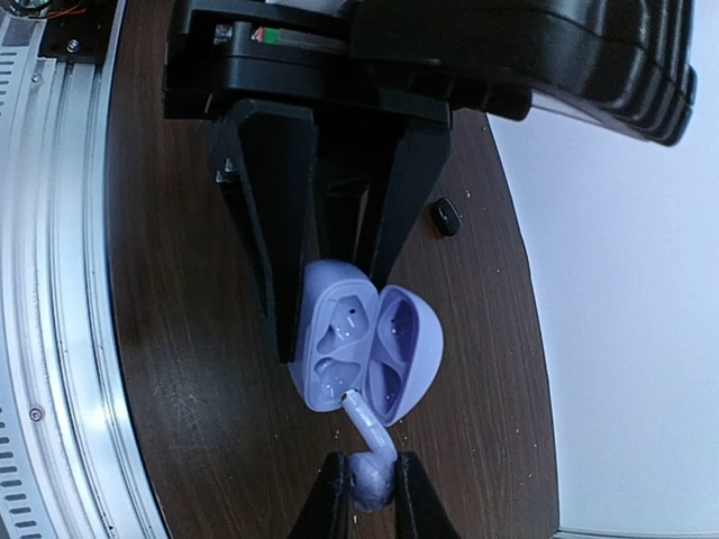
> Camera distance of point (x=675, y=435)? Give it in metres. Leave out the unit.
0.51
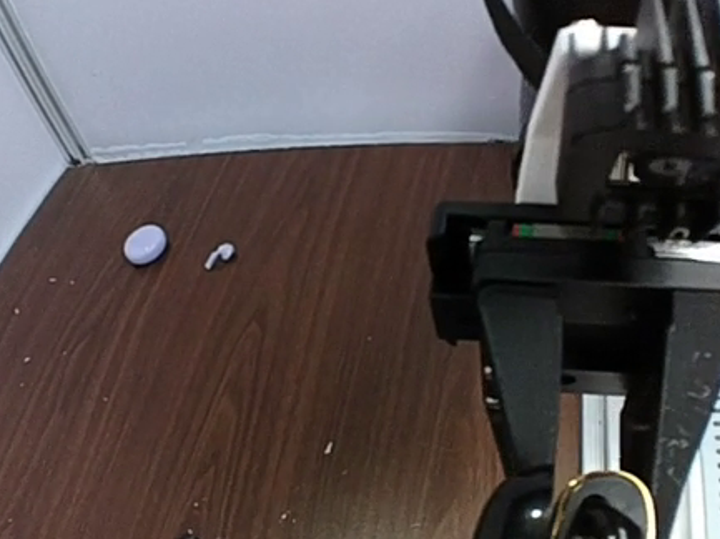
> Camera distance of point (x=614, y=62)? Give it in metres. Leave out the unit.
0.07
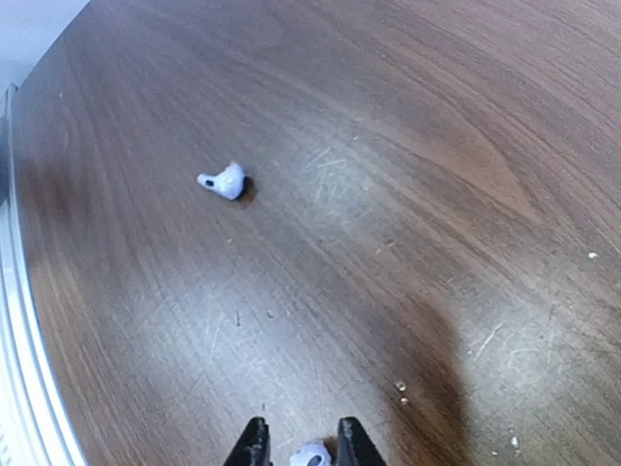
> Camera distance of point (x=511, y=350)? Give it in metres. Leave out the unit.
0.12
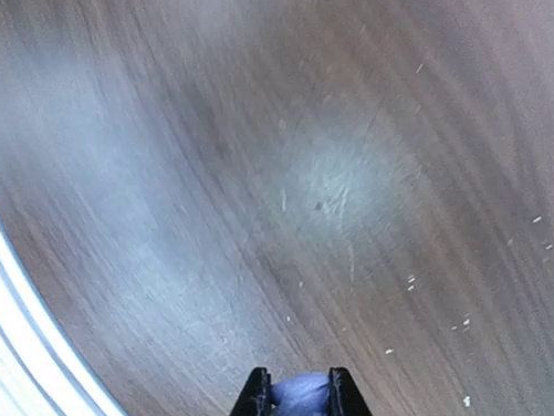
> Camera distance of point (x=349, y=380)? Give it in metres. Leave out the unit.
0.09
